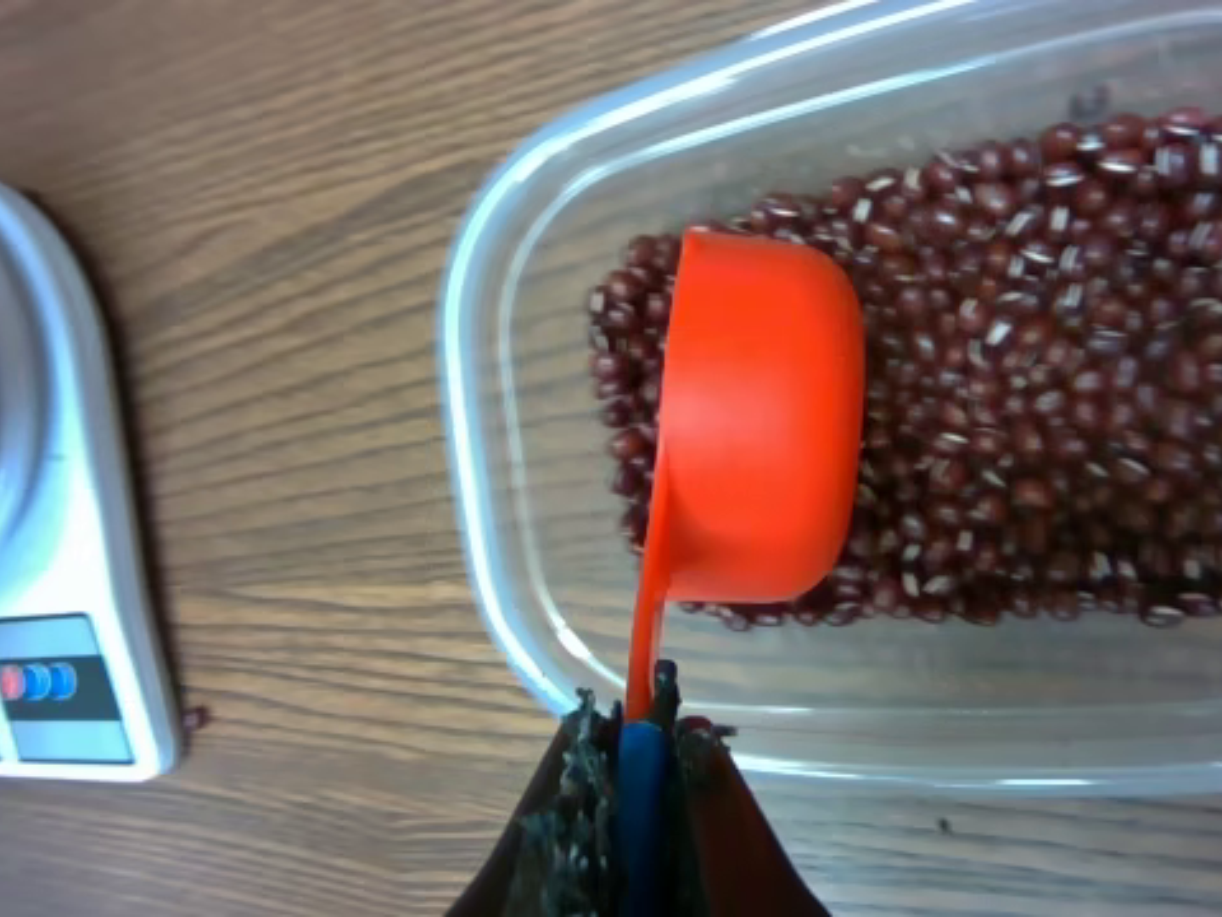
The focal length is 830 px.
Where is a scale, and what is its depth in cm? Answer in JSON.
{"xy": [11, 666], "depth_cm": 29.3}
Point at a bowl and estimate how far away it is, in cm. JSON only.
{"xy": [1090, 709], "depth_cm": 18.4}
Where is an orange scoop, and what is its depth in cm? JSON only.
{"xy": [762, 345], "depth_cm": 12.5}
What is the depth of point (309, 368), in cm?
25.7
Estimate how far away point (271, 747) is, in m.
0.276
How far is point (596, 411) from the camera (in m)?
0.222
